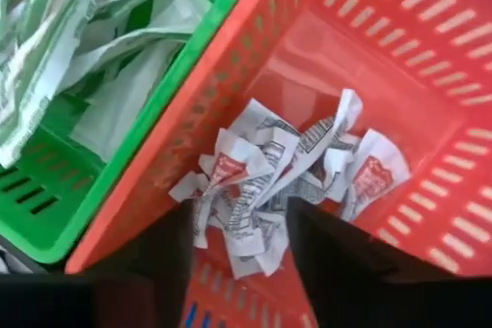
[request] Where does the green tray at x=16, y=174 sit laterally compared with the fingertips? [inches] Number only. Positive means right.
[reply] -4
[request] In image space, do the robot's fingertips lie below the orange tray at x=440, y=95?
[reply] yes
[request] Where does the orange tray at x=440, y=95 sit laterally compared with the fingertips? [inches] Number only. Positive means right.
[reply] +3
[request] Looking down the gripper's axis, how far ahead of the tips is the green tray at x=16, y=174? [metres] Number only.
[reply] 0.02
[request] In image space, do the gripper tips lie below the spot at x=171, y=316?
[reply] no
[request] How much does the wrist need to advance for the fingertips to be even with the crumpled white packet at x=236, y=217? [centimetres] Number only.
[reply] 2
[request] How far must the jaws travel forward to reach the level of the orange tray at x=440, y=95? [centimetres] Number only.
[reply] 4
